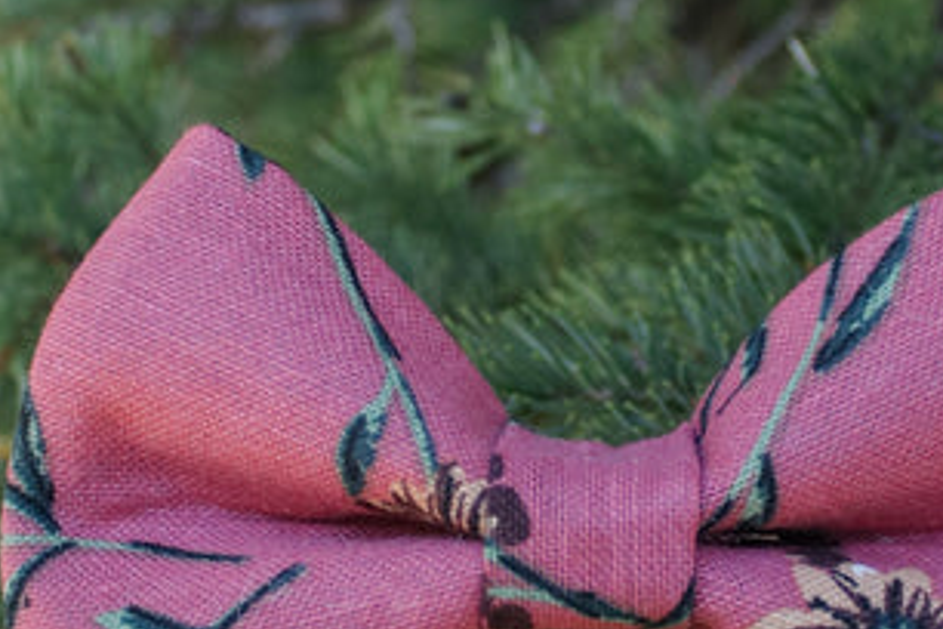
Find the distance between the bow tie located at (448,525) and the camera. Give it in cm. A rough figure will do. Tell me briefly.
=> I'd say 20cm.
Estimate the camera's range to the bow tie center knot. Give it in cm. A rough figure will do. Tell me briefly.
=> About 20cm.
